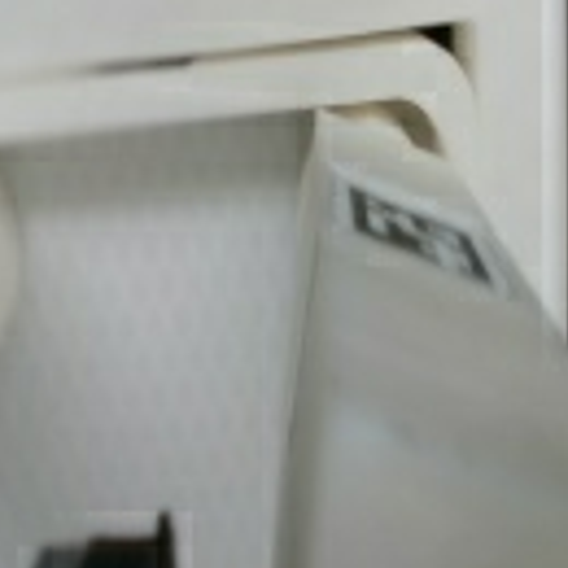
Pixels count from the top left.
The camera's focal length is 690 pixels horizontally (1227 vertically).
What distance is the surface at (246, 255) from the camera at?

about 18.4 cm

i need the depth for the surface at (294, 76)

about 15.2 cm

What's the camera's distance to the surface at (172, 163)?

about 18.2 cm

How far does the surface at (216, 10) lie from the point of view of this shot?

about 15.1 cm

Do you think the surface at (225, 10) or the surface at (255, 382) is closer to the camera?

the surface at (225, 10)

depth of the surface at (194, 133)

about 18.1 cm

How far does the surface at (194, 133) sit from the surface at (216, 10)?

about 3.3 cm

